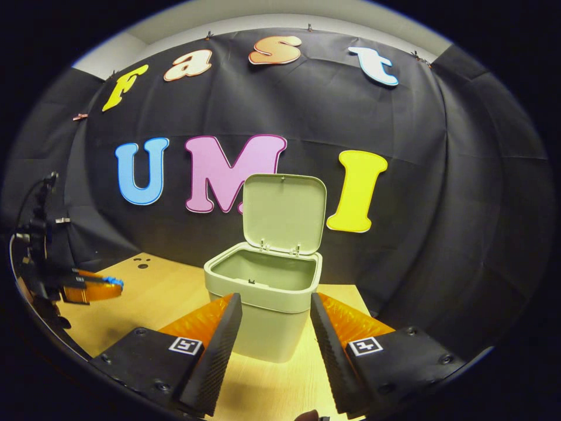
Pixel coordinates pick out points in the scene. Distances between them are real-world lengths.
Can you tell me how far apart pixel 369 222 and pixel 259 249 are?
1.281 feet

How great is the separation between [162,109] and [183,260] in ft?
2.551

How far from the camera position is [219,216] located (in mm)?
642

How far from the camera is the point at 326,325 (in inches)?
3.52

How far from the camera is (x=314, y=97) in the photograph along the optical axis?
19.77 inches

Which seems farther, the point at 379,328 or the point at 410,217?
the point at 410,217

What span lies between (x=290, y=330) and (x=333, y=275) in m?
0.471

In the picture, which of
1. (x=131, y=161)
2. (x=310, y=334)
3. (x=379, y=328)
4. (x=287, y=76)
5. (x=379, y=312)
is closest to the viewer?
(x=379, y=328)

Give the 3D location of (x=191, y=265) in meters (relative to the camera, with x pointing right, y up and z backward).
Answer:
(-0.427, -0.298, -0.786)

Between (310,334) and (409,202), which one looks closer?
(310,334)

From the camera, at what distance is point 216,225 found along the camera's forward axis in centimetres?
65.7

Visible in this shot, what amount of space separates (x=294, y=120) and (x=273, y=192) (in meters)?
0.299

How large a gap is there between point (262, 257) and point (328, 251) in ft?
0.927

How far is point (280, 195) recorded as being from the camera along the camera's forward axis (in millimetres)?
430

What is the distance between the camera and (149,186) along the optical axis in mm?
609

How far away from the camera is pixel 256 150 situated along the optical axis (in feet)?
1.845

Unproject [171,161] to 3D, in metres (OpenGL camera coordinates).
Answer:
(-0.405, 0.213, -0.590)

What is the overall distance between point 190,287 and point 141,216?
422 millimetres

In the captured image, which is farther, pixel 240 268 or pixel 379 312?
pixel 379 312

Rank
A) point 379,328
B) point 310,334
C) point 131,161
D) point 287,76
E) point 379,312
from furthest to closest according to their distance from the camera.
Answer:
1. point 379,312
2. point 131,161
3. point 287,76
4. point 310,334
5. point 379,328

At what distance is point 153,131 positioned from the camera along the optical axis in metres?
0.560

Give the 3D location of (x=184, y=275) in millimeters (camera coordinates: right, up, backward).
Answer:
(-419, -322, -696)

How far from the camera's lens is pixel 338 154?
0.541 m
